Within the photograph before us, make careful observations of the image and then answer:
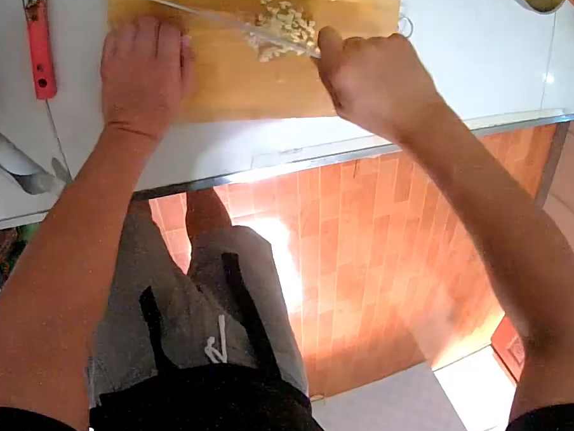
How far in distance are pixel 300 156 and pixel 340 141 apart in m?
0.067

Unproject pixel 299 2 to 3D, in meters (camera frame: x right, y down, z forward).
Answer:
(0.016, -0.233, 0.386)

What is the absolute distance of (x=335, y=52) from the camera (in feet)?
1.041

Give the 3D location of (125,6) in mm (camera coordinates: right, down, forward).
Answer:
(-157, -203, 320)

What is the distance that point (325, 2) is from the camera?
39.3cm

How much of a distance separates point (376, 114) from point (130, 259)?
0.518 m

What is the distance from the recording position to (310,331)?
2.072 metres

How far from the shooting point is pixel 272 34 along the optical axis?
15.69 inches

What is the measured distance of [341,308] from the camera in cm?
200.0

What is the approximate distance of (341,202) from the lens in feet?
5.139

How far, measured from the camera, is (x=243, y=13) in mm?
379

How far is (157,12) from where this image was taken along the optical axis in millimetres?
329

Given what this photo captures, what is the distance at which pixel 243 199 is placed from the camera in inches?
55.02

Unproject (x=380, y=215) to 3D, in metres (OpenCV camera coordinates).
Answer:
(0.402, 0.003, 1.657)

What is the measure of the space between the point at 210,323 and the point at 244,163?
0.246 metres
